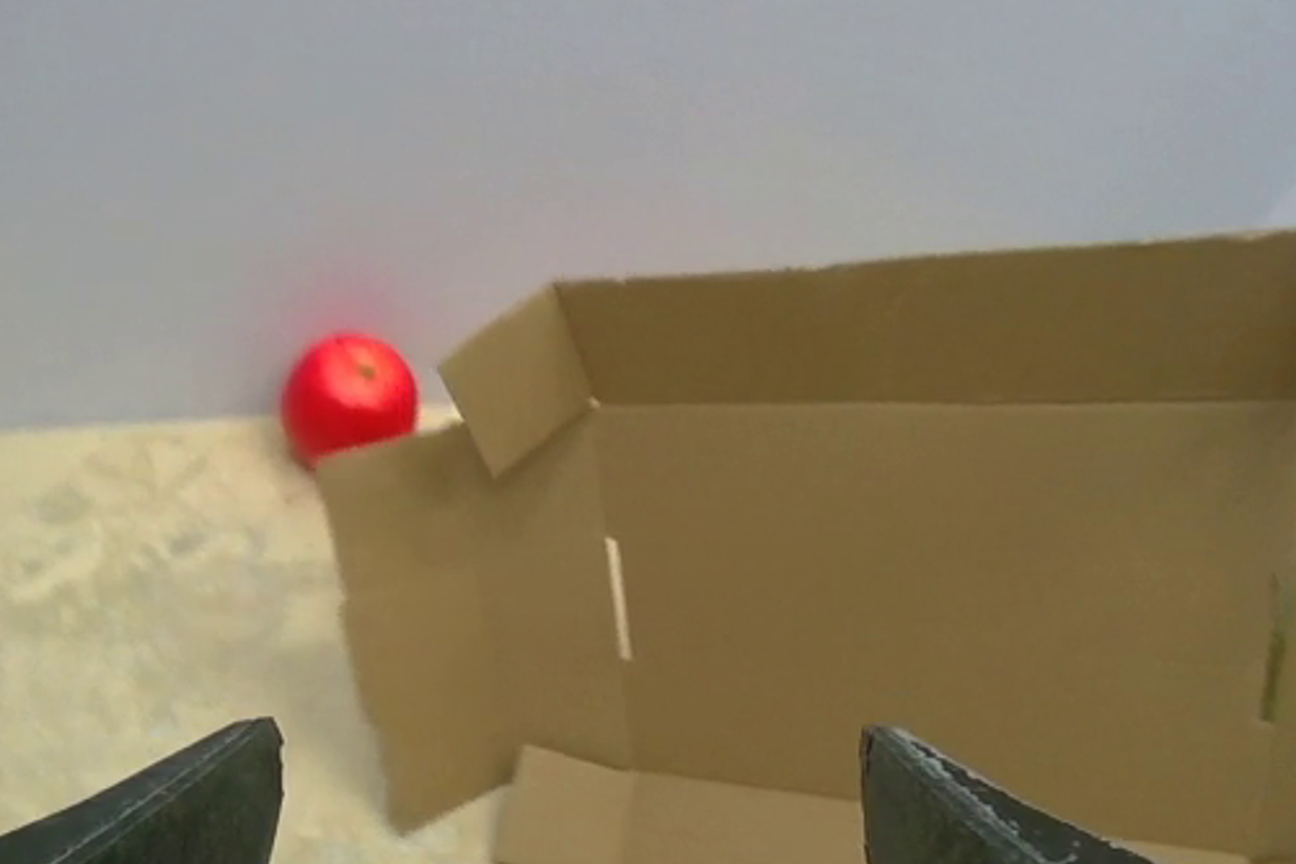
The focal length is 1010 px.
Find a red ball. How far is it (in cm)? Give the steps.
Pixel: (350, 391)
Opposite edges: (284, 411), (410, 372)
Size in the image = sqrt((410 - 284)^2 + (411 - 372)^2) = 132 px
Physical size ≈ 7.2 cm
Depth = focal length * physical size / size in the image = 1010 * 7.2 / 132 = 55.1 cm
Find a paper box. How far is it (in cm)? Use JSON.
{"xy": [1046, 508], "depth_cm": 36.7}
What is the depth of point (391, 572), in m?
0.418
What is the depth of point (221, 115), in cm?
46.5
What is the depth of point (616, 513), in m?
0.430
